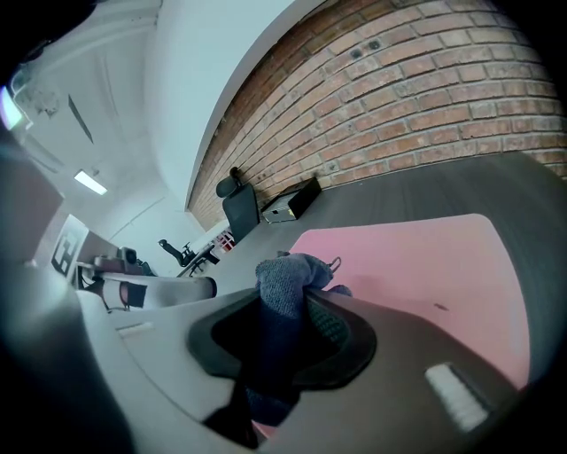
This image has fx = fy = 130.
Q1. From the camera's point of view, is the blue cloth near <286, 277> or point <306, 232> farther away? Format: JSON
A1. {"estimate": "point <306, 232>"}

Q2. From the camera's point of view, is point <227, 191> or point <283, 238> farther away? Format: JSON
A2. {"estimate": "point <227, 191>"}

Q3. From the camera's point of view, is point <209, 254> or point <174, 239> farther away? Format: JSON
A3. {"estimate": "point <174, 239>"}

